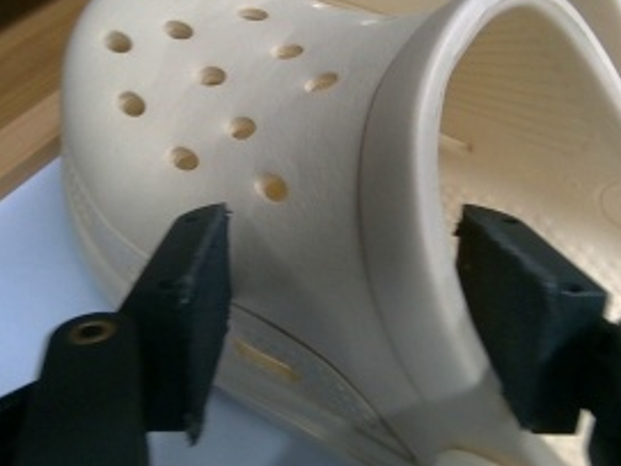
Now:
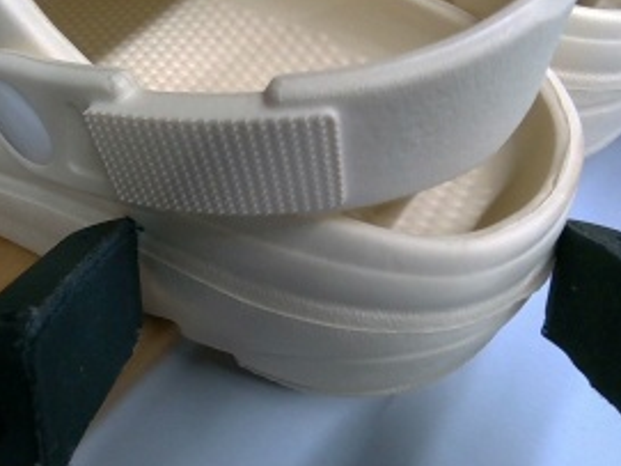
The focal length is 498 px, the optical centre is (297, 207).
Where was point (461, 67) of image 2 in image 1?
out of view
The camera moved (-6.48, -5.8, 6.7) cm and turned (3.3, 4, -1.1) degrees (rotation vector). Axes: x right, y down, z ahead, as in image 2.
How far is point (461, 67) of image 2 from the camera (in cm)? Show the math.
Match in image 1: out of view, so can't triangulate
Depth by eye ≈ 6.0 cm
